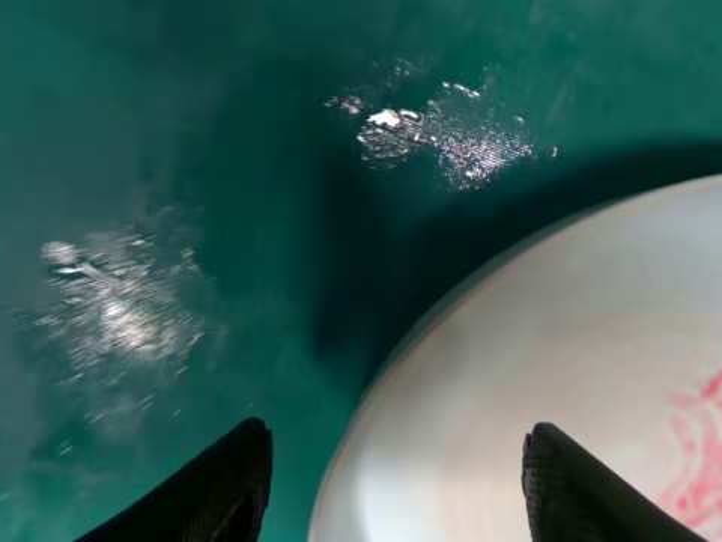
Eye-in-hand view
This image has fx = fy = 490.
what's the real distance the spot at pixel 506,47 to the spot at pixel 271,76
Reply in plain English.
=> Around 4.7 centimetres.
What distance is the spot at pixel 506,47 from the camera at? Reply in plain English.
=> About 9.7 centimetres.
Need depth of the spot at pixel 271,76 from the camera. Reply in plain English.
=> About 9.6 centimetres.
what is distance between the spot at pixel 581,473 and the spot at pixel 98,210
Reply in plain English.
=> Straight line: 10.1 centimetres.
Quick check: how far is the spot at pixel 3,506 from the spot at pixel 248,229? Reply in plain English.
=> Around 9.6 centimetres, point to point.
